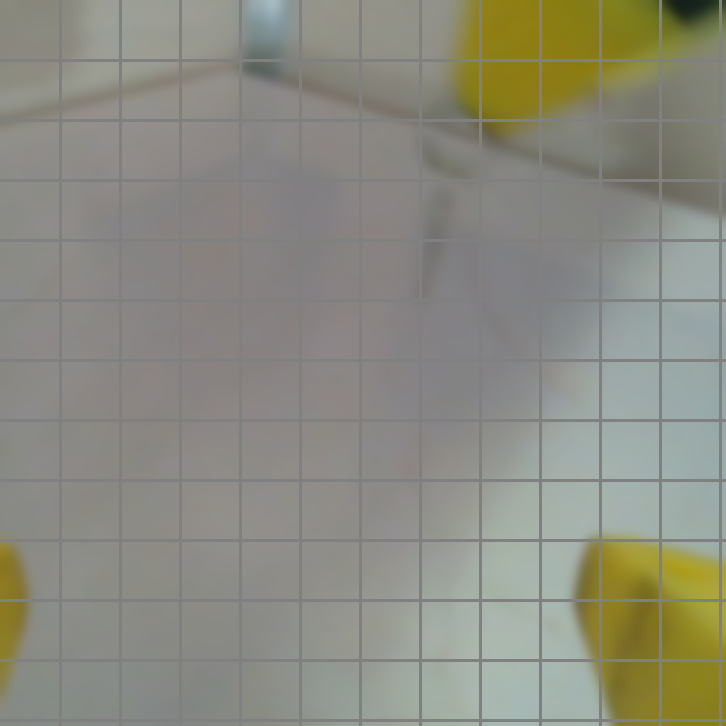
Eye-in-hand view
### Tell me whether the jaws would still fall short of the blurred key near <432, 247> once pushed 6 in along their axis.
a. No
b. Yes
b

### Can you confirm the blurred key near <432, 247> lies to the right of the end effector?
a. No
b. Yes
b

